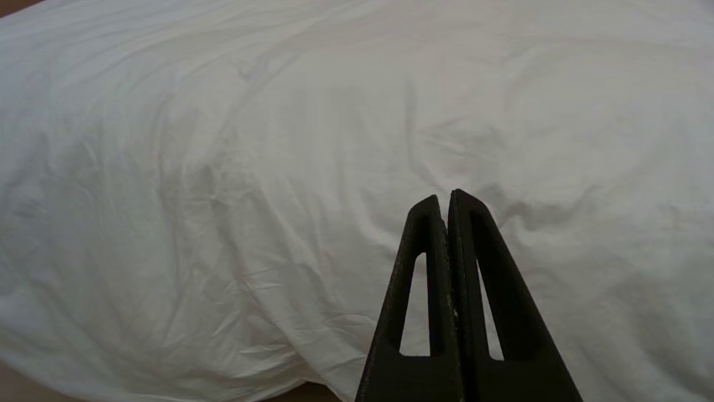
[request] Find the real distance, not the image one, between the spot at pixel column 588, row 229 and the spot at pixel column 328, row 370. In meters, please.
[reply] 0.320 meters
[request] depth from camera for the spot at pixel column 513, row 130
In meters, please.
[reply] 0.482 meters
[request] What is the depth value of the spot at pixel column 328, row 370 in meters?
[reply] 0.549 meters
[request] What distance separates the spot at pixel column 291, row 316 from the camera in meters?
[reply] 0.528 meters
